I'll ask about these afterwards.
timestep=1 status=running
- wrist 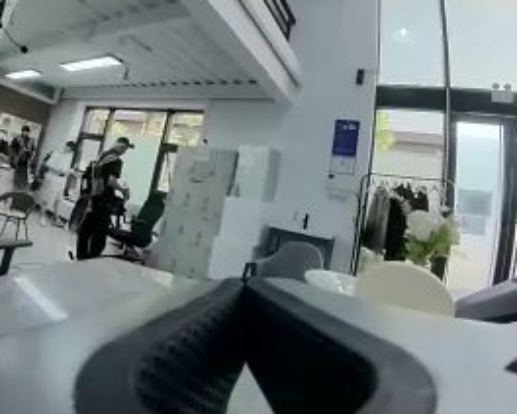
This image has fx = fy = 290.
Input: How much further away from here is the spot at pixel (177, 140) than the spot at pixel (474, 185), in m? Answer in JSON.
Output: {"estimate_m": 1.42}
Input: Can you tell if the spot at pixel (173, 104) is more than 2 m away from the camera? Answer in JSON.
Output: {"estimate": true}
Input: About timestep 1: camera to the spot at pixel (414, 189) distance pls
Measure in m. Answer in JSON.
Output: {"estimate_m": 3.19}
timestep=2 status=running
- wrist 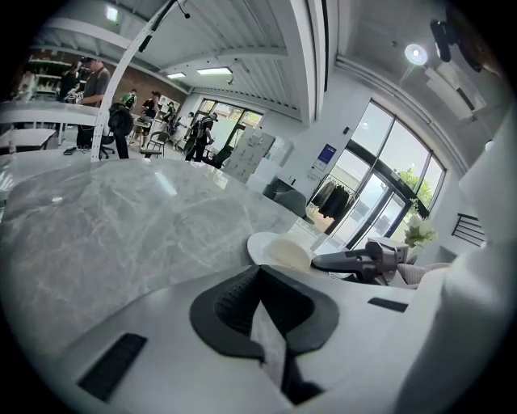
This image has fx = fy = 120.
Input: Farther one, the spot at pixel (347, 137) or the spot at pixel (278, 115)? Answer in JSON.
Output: {"estimate": "spot at pixel (278, 115)"}
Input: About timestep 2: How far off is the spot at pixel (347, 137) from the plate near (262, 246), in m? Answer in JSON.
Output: {"estimate_m": 3.63}
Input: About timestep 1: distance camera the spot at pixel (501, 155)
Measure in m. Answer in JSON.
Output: {"estimate_m": 3.06}
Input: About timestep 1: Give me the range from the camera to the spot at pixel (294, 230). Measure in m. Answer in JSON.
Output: {"estimate_m": 3.56}
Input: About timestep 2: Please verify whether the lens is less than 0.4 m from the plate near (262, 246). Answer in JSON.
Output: {"estimate": true}
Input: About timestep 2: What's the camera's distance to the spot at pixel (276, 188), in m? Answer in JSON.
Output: {"estimate_m": 3.09}
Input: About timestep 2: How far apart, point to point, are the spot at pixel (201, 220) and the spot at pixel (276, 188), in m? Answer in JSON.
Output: {"estimate_m": 2.99}
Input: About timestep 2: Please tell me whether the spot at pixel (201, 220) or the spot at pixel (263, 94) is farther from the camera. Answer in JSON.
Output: {"estimate": "spot at pixel (263, 94)"}
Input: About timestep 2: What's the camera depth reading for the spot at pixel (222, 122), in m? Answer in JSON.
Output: {"estimate_m": 3.74}
